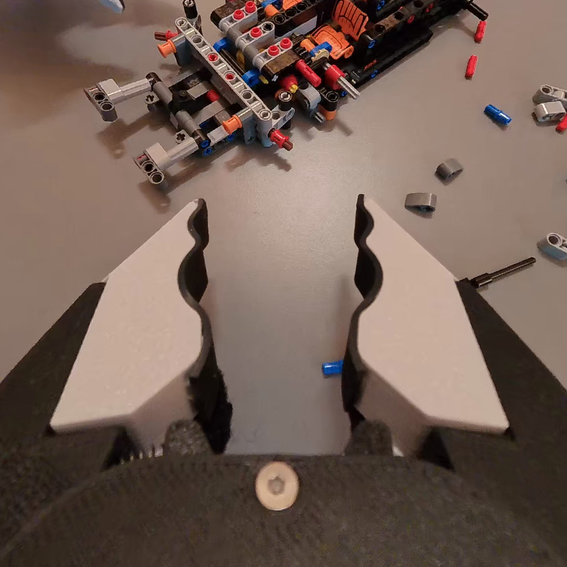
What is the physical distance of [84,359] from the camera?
73 millimetres

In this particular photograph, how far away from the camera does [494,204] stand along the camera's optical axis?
0.631 ft

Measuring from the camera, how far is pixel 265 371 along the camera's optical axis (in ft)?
0.57

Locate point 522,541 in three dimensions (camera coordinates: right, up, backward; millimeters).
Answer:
(29, -31, -50)

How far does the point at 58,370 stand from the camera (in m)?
0.07

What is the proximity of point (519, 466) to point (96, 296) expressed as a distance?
88 millimetres

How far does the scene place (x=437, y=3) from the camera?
203 millimetres

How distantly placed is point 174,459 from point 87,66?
257 mm

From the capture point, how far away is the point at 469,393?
0.227ft

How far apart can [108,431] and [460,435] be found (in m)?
0.06

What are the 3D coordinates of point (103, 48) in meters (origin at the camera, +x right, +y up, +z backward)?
(-0.120, 0.156, -0.221)

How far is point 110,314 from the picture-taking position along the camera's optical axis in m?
0.08

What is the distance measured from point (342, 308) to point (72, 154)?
0.576 feet

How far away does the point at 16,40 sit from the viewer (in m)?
0.22

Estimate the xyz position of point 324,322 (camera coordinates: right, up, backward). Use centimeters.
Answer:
(1.9, -1.7, -17.9)

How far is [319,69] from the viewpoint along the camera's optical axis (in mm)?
191
